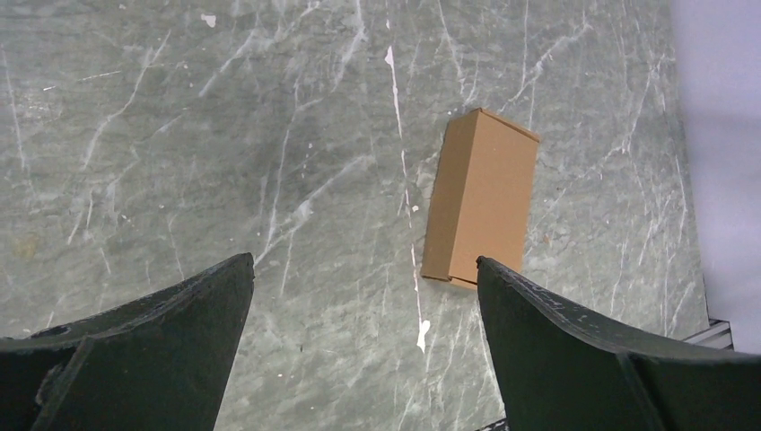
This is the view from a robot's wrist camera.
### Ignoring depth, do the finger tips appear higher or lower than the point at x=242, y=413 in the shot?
higher

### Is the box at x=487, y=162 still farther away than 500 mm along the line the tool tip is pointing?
no

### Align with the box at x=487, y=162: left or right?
right

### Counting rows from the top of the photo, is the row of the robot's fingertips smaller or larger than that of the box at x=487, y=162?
larger

